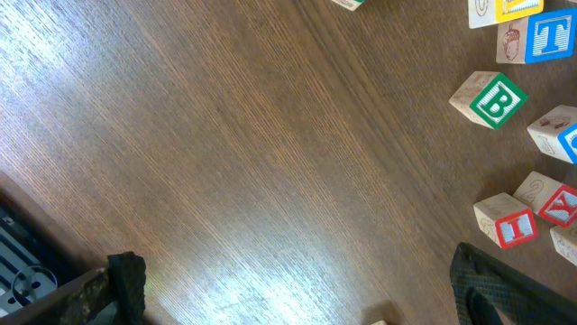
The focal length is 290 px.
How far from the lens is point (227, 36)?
231 mm

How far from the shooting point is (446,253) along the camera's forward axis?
0.287 m

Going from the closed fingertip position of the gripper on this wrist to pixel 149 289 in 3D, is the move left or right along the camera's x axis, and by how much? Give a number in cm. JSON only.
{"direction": "left", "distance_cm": 4.3}

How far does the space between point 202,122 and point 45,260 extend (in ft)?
0.705

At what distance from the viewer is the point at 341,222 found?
0.280m

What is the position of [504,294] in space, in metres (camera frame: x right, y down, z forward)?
(0.049, 0.030, 0.065)

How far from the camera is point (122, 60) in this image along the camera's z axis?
0.239m

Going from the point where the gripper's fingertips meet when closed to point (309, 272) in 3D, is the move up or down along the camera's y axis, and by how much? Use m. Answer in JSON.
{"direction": "down", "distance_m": 0.077}

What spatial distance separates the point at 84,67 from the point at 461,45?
0.306m

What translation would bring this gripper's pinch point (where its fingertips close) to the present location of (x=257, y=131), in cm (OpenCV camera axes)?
(-2.6, -6.1, 15.9)

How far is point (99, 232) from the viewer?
29.2cm

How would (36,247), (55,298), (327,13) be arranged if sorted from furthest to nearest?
(36,247) > (327,13) > (55,298)

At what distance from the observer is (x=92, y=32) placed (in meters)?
0.233

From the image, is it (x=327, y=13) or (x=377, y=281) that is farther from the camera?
(x=377, y=281)

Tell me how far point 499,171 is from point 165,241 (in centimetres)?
32.2

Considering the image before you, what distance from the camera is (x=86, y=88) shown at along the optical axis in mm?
247

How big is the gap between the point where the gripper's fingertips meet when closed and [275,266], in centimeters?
21.5

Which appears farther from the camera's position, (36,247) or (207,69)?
(36,247)

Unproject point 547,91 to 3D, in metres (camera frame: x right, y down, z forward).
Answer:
(0.211, -0.058, 0.236)

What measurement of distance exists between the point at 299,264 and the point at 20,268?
0.274m

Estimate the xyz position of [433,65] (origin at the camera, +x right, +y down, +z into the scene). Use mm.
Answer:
(115, -78, 233)

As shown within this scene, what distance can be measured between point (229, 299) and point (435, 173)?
24.4 centimetres

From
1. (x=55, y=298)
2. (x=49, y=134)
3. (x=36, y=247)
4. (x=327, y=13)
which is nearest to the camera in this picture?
(x=55, y=298)

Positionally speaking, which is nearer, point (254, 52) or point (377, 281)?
point (254, 52)

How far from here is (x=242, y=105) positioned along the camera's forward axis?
247mm

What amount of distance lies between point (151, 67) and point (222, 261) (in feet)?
0.634

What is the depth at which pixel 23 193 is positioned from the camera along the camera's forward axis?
0.281m
